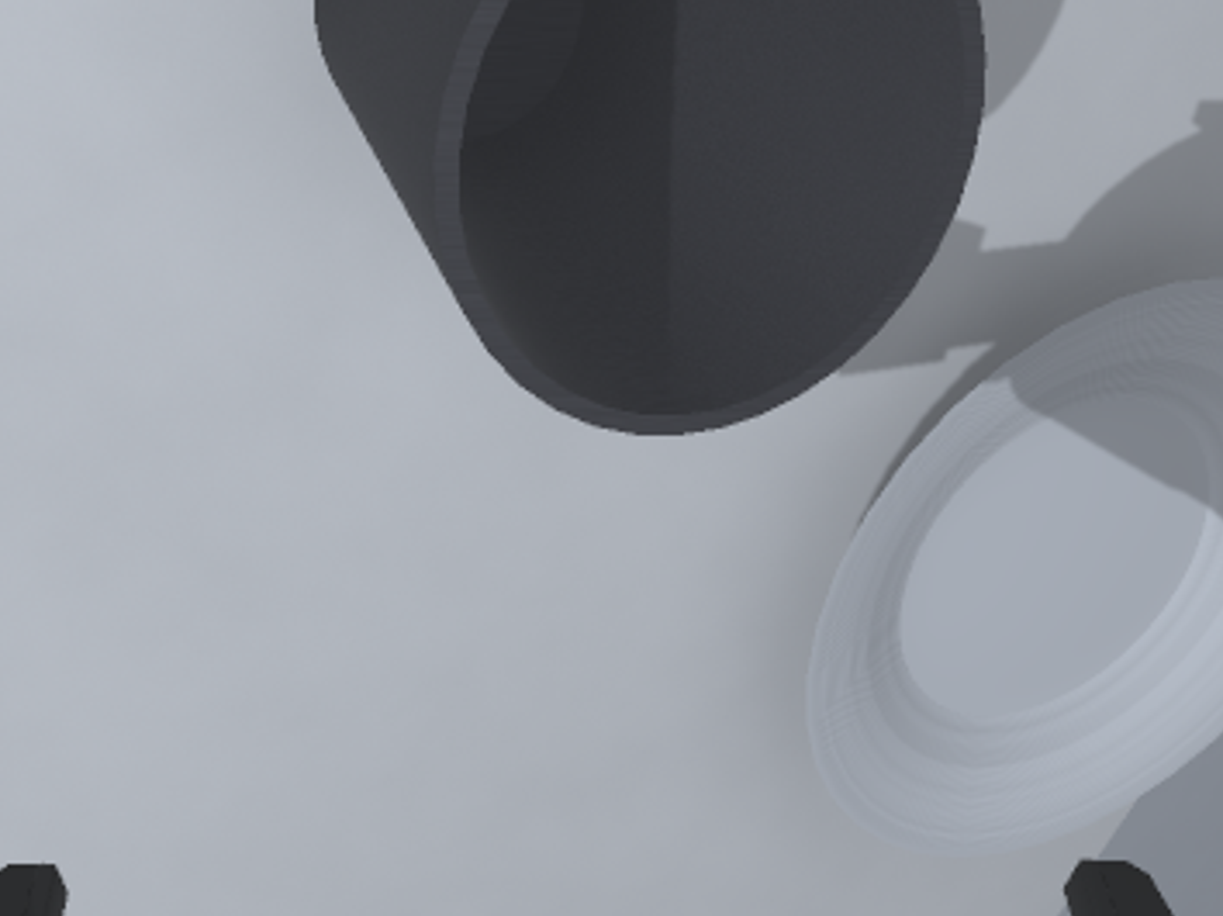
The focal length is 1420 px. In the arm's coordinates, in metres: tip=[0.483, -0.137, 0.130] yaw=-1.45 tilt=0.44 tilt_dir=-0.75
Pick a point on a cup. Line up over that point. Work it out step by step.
Cup: pixel (661, 98)
Where the gripper would land: (185, 203)
Gap right in the image ≈ 0.077 m
Gap up in the image ≈ 0.020 m
Image right, in the arm's axes = (cos(yaw), sin(yaw)) = (cos(-1.45), sin(-1.45)) = (0.121, -0.993)
Image up, in the arm's axes = (-sin(yaw), cos(yaw)) = (0.993, 0.121)
Move = gap right * image right + gap up * image up = 0.077 * (0.121, -0.993) + 0.020 * (0.993, 0.121) = (0.029, -0.074) m
New position = tip + move = (0.483, -0.137) + (0.029, -0.074) = (0.512, -0.211) m
Distance to move = sqrt(0.029^2 + (-0.074)^2) = 0.079 m
Lined up to begin with (within 0.02 m)? 0.079 >= 0.02, so no
